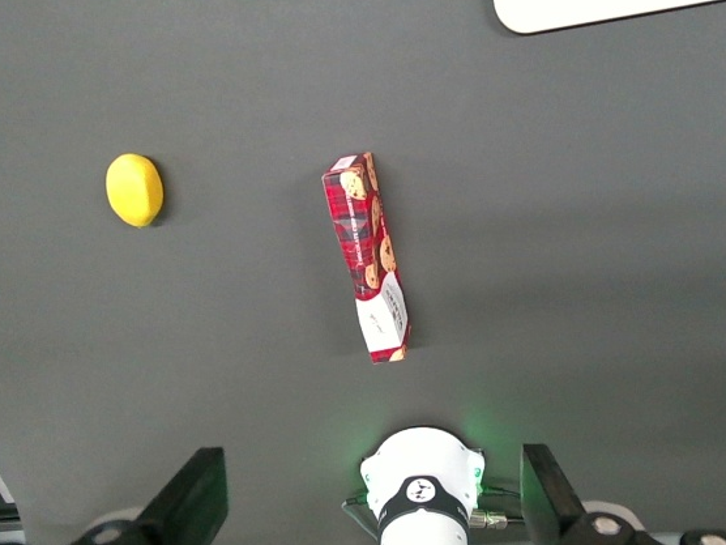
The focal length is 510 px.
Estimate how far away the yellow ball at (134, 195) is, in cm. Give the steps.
Physical span: about 8.0 cm
Edges: (134, 154), (134, 225)
Span in pixels = 225 - 154 = 71 px
Depth = focal length * physical span / span in pixels = 510 * 8.0 / 71 = 57.5 cm
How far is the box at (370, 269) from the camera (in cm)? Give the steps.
Physical span: about 23.5 cm
Edges: (344, 157), (392, 360)
Span in pixels = sqrt((392 - 344)^2 + (360 - 157)^2) = 209 px
Depth = focal length * physical span / span in pixels = 510 * 23.5 / 209 = 57.3 cm
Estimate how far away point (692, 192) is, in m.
0.579
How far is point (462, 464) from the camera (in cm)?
72.3
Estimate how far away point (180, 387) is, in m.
0.714
